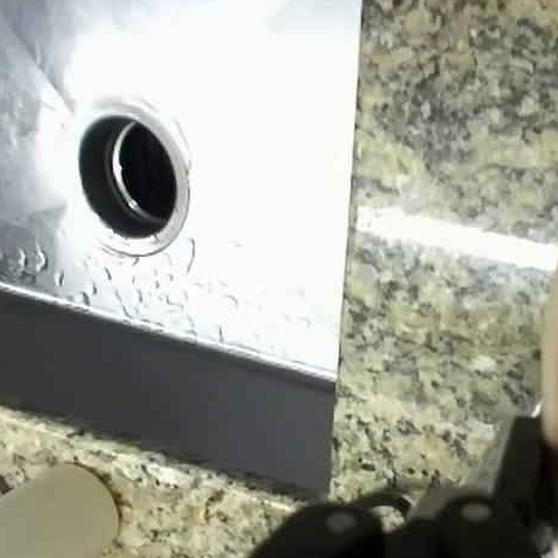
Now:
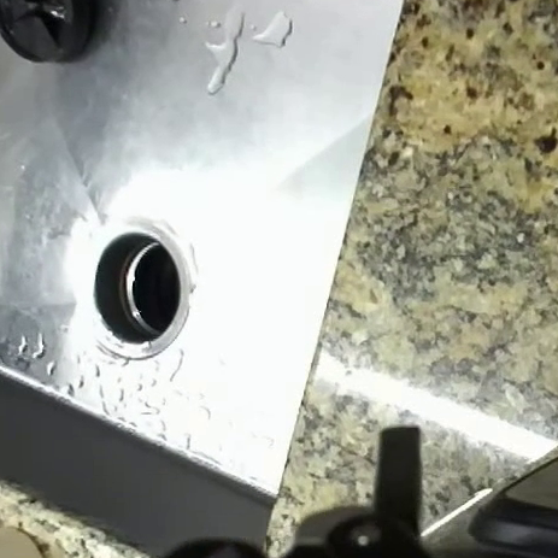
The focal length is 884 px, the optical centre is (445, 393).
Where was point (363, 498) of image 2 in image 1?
[429, 390]
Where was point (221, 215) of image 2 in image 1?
[200, 80]
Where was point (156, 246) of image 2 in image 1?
[135, 126]
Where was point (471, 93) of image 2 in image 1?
out of view
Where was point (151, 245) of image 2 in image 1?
[129, 125]
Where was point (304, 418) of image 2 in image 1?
[349, 312]
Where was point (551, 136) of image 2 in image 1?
out of view
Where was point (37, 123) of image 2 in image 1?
out of view
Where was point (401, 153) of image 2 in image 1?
out of view
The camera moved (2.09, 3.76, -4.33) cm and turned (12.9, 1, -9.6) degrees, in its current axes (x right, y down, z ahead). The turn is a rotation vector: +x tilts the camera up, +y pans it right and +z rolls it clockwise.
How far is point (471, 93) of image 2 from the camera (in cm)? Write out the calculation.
Same point in image 1: out of view, so can't triangulate
Depth: about 43.7 cm
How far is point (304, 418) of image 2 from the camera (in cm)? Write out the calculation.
Same point in image 1: (349, 312)
Lens distortion: small
Corrected for the turn = (349, 312) rotated by (-12.9, -1, 9.6) degrees = (331, 495)
Shift in y = 495 - 418 = 77 px
Pixels from centre = 495 - 393 = 102 px
Depth = (focal length * move down - pixels from centre * move ahead) / shift = (884 * 3.76 - 102 * (-4.33)) / 77 = (3323.84 - (-441.66)) / 77 = 3765.5 / 77 = 48.9 cm
